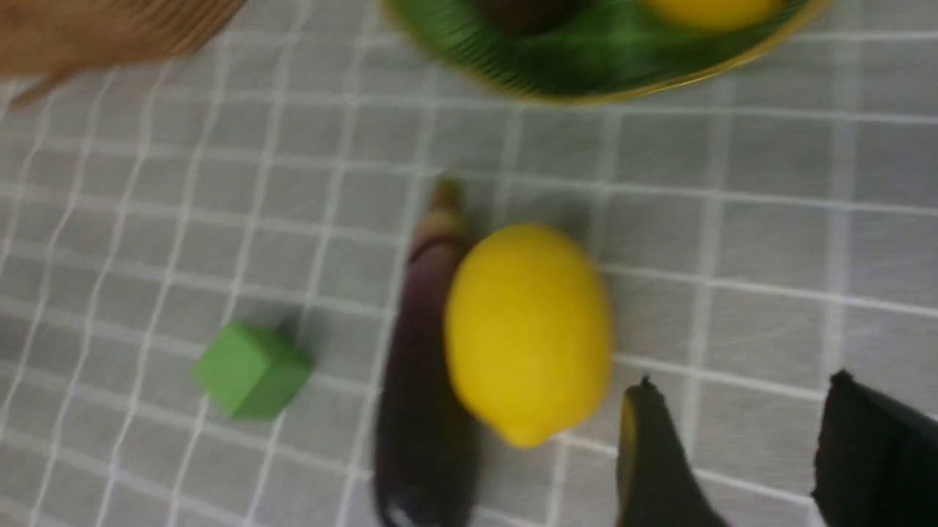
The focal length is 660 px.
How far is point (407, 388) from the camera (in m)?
0.275
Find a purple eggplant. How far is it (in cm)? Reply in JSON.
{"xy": [425, 436], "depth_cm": 26.4}
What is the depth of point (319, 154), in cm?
38.3
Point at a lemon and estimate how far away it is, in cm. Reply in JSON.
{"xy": [529, 326], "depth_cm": 24.4}
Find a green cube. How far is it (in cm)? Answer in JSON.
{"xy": [252, 372], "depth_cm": 31.6}
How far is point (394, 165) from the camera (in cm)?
36.1
